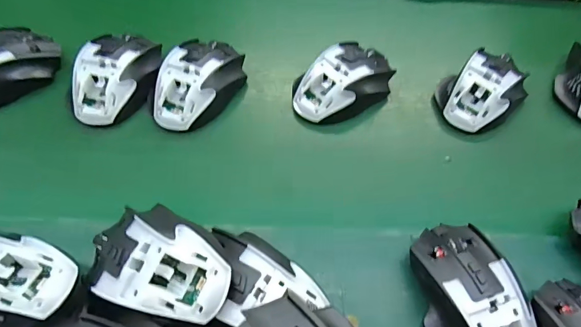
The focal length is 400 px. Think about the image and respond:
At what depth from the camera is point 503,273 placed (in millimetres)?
271

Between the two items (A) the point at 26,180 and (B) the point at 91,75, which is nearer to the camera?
(B) the point at 91,75

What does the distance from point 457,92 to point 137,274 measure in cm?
32.9

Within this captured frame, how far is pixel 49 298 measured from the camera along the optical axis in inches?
10.24

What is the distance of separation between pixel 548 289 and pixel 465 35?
0.47 meters

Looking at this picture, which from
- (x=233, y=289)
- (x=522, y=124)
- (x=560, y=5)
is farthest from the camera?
(x=560, y=5)

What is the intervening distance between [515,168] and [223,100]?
34.4cm

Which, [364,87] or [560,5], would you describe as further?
[560,5]

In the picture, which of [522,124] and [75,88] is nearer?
[75,88]

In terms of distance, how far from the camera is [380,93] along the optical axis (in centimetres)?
41.6

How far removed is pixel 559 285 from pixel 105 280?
313 millimetres

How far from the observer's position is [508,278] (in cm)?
27.0

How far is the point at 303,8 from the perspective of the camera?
27.63 inches

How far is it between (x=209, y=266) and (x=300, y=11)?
22.05 inches

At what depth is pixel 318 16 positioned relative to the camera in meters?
0.70

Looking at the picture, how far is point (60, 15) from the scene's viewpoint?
1.991 ft

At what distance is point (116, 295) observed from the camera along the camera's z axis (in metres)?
0.26

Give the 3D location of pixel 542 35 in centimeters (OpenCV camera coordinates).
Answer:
(39.7, -20.3, 61.2)

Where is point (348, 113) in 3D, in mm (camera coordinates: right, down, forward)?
(59, -50, 401)

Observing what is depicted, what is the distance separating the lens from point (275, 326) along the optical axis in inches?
7.02

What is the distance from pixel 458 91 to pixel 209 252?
0.29 m

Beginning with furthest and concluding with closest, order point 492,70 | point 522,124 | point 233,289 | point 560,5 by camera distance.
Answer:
point 560,5 → point 522,124 → point 492,70 → point 233,289

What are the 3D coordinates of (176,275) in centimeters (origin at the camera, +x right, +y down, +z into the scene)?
(-7.3, 7.2, 26.3)
